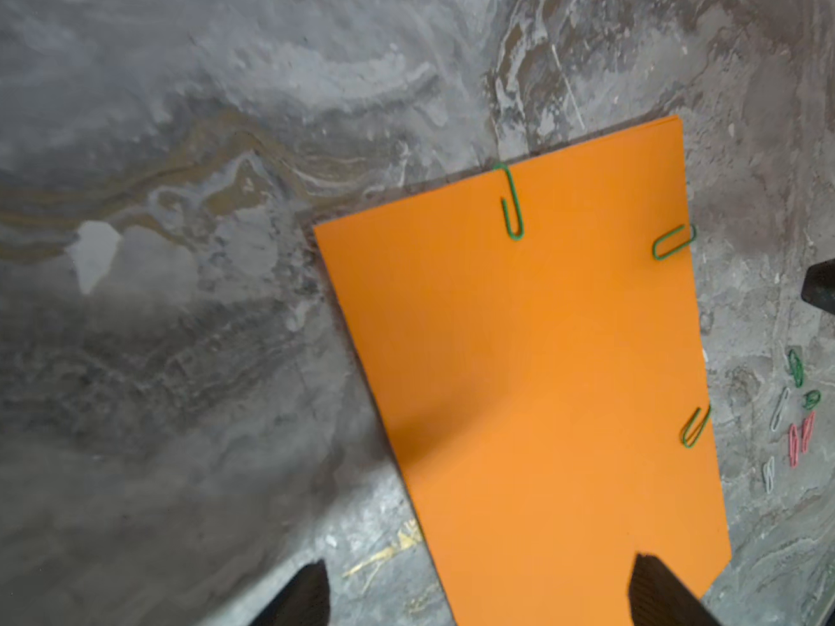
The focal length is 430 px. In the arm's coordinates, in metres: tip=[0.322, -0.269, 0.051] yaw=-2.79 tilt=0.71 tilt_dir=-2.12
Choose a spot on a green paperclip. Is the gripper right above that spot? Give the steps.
Green paperclip: pixel (680, 226)
Spot straight below the gripper: (419, 521)
Offset right in the picture ≈ 0.121 m
Offset up in the picture ≈ 0.088 m
Picture right, in the arm's axes = (cos(yaw), sin(yaw)) = (cos(-2.79), sin(-2.79)) = (-0.939, -0.344)
Picture up, in the arm's axes = (-sin(yaw), cos(yaw)) = (0.344, -0.939)
Move = offset right × picture right + offset up × picture up = 0.121 × (-0.939, -0.344) + 0.088 × (0.344, -0.939) = (-0.083, -0.124) m
Goal = tip + move = (0.322, -0.269) + (-0.083, -0.124) = (0.239, -0.393) m
Distance to move = √((-0.083)² + (-0.124)²) = 0.149 m
Lined up (within 0.02 m)? 0.149 ≥ 0.02, so no
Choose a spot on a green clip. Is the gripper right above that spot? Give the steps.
Green clip: pixel (689, 444)
Spot straight below the gripper: (419, 521)
Offset right in the picture ≈ 0.138 m
Offset up in the picture ≈ -0.003 m
Picture right, in the arm's axes = (cos(yaw), sin(yaw)) = (cos(-2.79), sin(-2.79)) = (-0.939, -0.344)
Picture up, in the arm's axes = (-sin(yaw), cos(yaw)) = (0.344, -0.939)
Move = offset right × picture right + offset up × picture up = 0.138 × (-0.939, -0.344) + (-0.003) × (0.344, -0.939) = (-0.131, -0.045) m
Goal = tip + move = (0.322, -0.269) + (-0.131, -0.045) = (0.191, -0.314) m
Distance to move = √((-0.131)² + (-0.045)²) = 0.139 m
Lined up (within 0.02 m)? 0.139 ≥ 0.02, so no
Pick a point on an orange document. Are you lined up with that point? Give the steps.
Orange document: pixel (532, 353)
Spot straight below the gripper: (419, 521)
Offset right in the picture ≈ 0.041 m
Offset up in the picture ≈ 0.041 m
Picture right, in the arm's axes = (cos(yaw), sin(yaw)) = (cos(-2.79), sin(-2.79)) = (-0.939, -0.344)
Picture up, in the arm's axes = (-sin(yaw), cos(yaw)) = (0.344, -0.939)
Move = offset right × picture right + offset up × picture up = 0.041 × (-0.939, -0.344) + 0.041 × (0.344, -0.939) = (-0.024, -0.053) m
Goal = tip + move = (0.322, -0.269) + (-0.024, -0.053) = (0.298, -0.322) m
Distance to move = √((-0.024)² + (-0.053)²) = 0.058 m
Lined up (within 0.02 m)? 0.058 ≥ 0.02, so no
